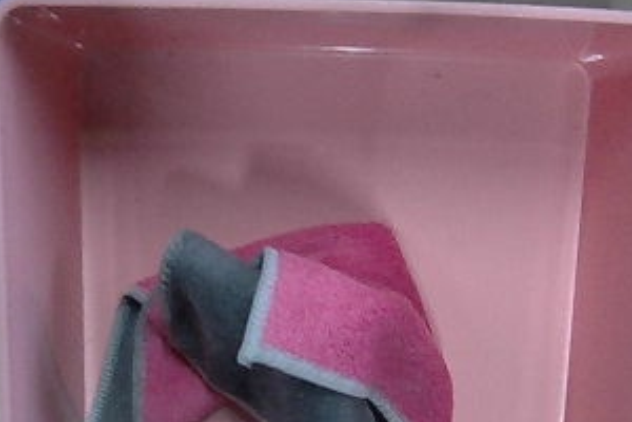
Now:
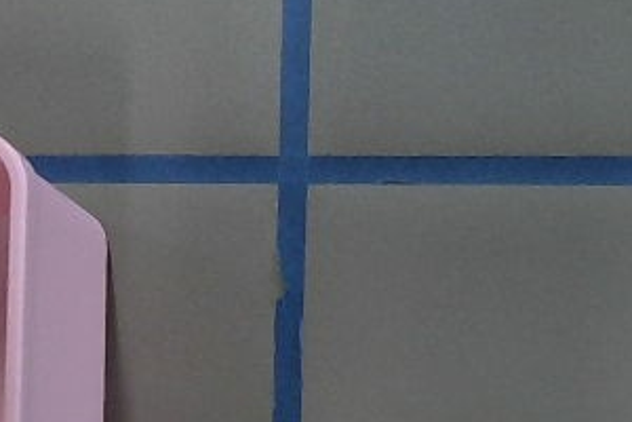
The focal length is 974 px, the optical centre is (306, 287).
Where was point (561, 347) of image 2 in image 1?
out of view
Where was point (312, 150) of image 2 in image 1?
out of view
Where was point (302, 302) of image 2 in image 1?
out of view
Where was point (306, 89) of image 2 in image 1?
out of view
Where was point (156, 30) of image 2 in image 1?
out of view
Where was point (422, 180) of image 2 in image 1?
out of view
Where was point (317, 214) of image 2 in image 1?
out of view
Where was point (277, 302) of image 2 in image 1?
out of view
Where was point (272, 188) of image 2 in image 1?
out of view
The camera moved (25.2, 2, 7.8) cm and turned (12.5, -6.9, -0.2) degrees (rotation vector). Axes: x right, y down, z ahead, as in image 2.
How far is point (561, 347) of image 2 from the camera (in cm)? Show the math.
Match in image 1: out of view, so can't triangulate
Depth by eye ≈ 33.5 cm
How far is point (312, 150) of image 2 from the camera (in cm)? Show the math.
Match in image 1: out of view, so can't triangulate
Depth by eye ≈ 34.4 cm
